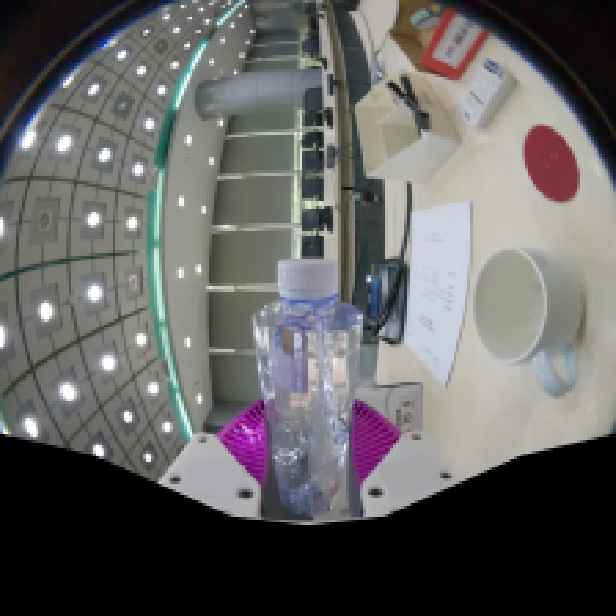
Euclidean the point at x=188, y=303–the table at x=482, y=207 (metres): 4.458
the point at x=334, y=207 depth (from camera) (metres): 1.677
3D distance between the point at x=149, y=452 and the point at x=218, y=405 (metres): 2.803
